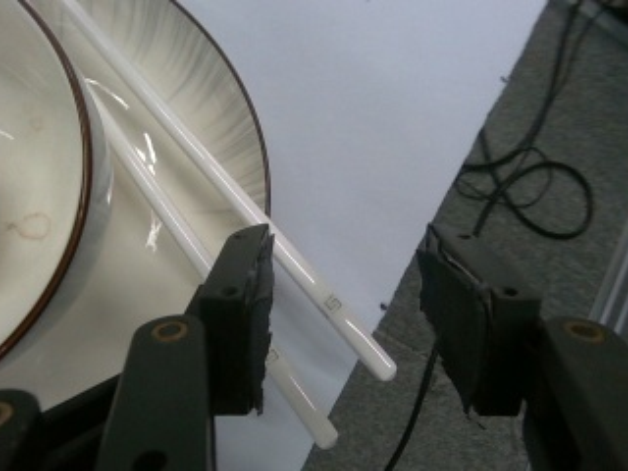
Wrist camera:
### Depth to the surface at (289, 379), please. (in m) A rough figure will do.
0.16

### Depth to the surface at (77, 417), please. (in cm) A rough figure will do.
6

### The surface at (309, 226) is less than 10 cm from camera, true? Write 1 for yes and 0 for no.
0

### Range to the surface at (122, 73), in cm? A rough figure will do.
16

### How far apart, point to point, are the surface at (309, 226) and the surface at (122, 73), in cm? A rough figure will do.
9

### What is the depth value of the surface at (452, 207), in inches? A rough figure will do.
36

